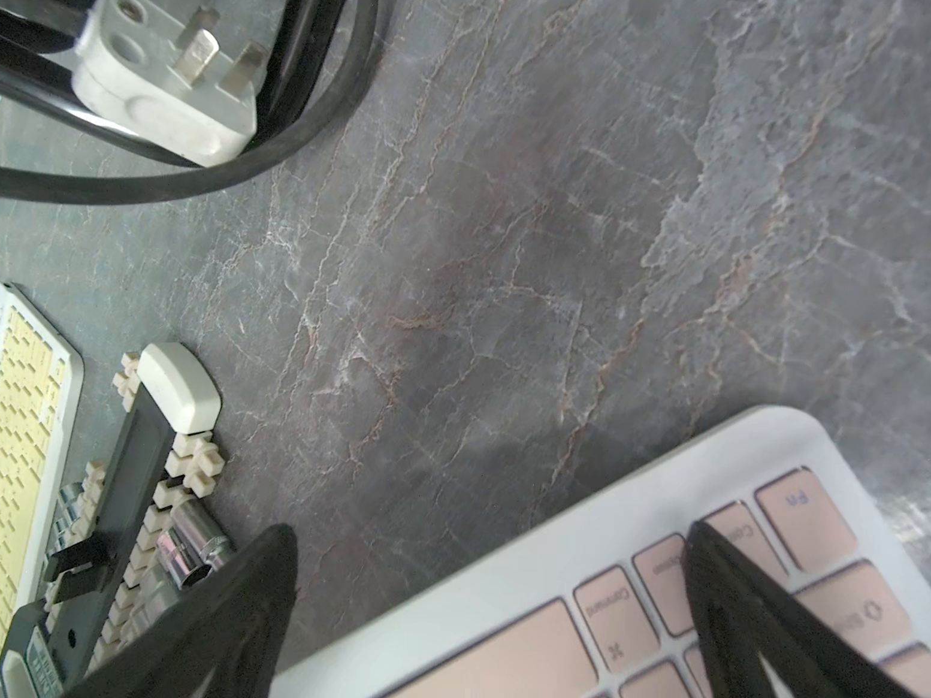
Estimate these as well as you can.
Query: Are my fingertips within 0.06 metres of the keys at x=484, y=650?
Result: yep
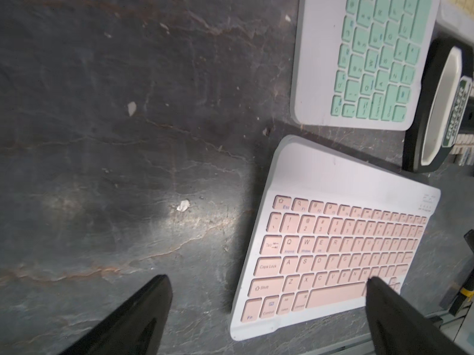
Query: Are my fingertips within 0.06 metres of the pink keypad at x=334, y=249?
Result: nope
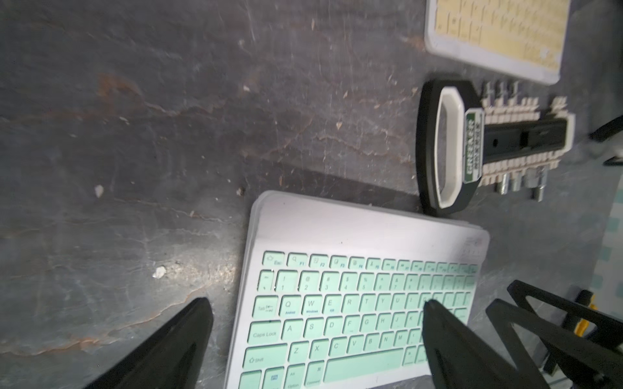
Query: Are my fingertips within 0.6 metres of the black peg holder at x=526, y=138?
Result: yep
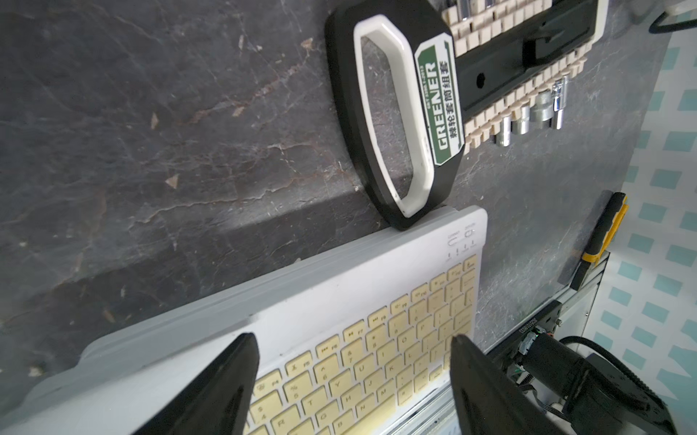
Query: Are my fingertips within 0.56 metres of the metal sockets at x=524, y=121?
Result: yep
